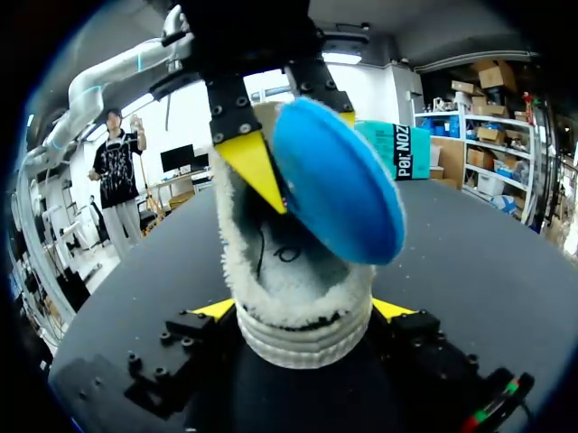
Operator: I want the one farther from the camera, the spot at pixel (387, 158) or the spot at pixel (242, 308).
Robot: The spot at pixel (387, 158)
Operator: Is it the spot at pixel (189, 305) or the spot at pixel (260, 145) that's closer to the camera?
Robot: The spot at pixel (260, 145)
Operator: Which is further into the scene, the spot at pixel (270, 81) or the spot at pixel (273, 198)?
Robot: The spot at pixel (270, 81)
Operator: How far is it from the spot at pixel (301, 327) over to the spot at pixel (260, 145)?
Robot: 3.2 inches
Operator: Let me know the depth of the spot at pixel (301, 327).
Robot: 2.5 inches
